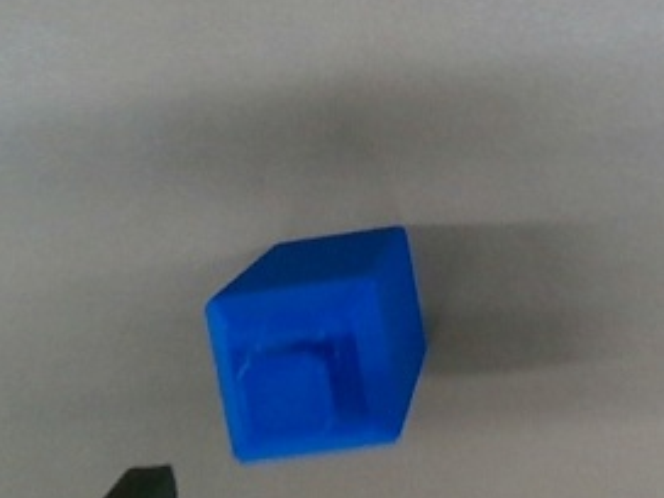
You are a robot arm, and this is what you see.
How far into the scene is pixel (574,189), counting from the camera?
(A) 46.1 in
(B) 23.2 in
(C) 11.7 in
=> C
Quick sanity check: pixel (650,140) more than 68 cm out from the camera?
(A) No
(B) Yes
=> A
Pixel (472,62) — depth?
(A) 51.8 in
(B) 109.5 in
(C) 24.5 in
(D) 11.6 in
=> D
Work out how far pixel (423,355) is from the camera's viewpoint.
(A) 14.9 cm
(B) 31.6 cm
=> B
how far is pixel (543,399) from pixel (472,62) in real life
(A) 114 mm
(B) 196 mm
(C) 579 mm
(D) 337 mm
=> A
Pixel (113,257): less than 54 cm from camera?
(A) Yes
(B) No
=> A
